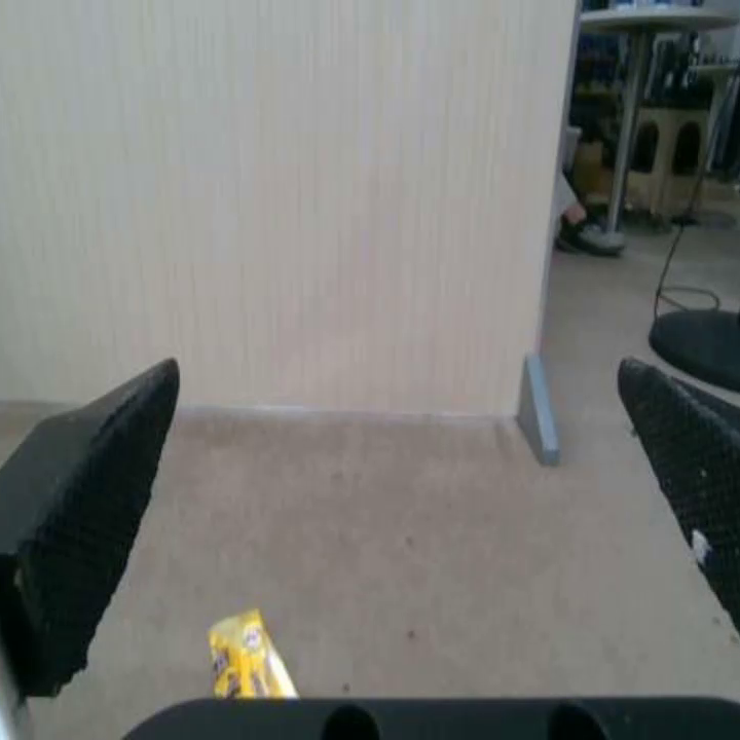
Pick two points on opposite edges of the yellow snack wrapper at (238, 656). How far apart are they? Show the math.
Real span: about 6.9 cm
Edge pixels: (213, 659), (277, 653)
Span in pixels = sqrt((277 - 213)^2 + (659 - 653)^2) = 64 px
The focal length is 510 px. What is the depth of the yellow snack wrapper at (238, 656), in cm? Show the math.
Distance = focal length * real span / span in pixels = 510 * 6.9 / 64 = 55.0 cm
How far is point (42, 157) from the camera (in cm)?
87.1
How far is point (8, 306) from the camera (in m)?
0.969
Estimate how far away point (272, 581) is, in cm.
67.0
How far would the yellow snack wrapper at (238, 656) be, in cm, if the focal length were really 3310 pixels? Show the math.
Distance = focal length * real span / span in pixels = 3310 * 6.9 / 64 = 356.9 cm
